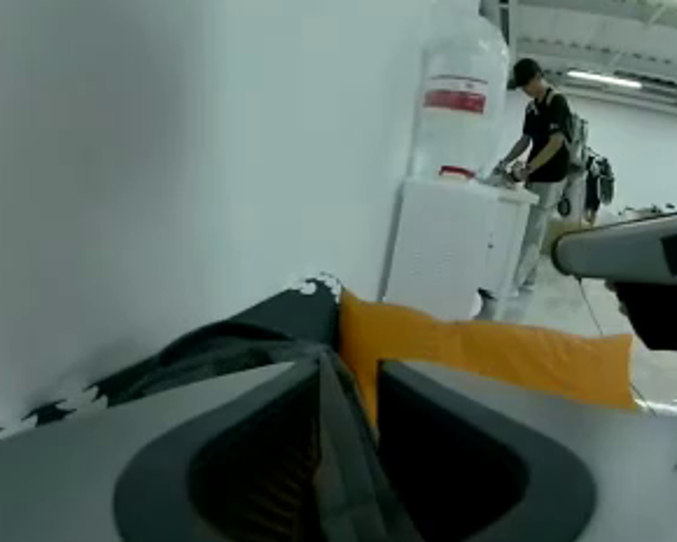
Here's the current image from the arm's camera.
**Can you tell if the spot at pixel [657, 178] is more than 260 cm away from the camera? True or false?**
true

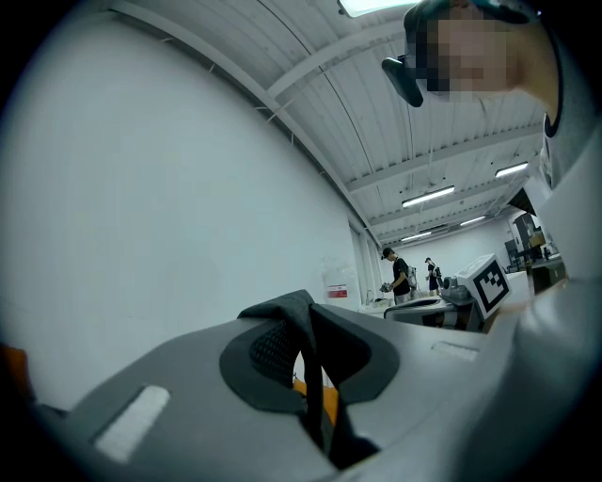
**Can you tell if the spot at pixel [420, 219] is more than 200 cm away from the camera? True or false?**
true

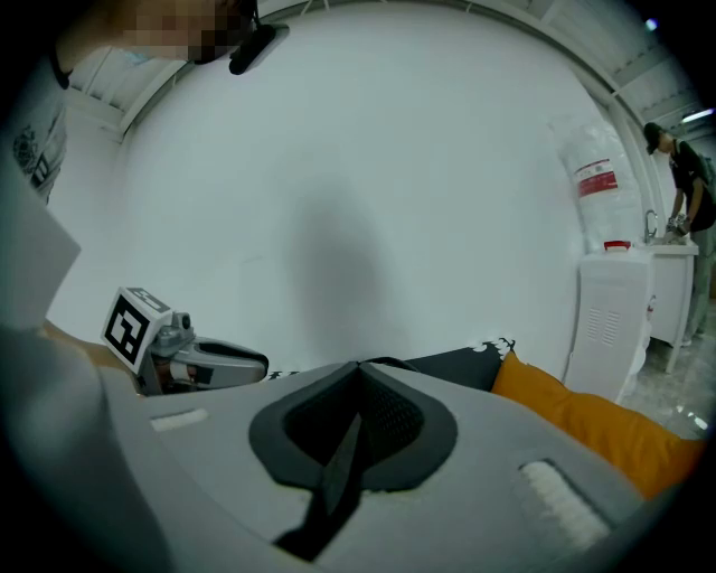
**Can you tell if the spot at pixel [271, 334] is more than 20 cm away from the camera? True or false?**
true

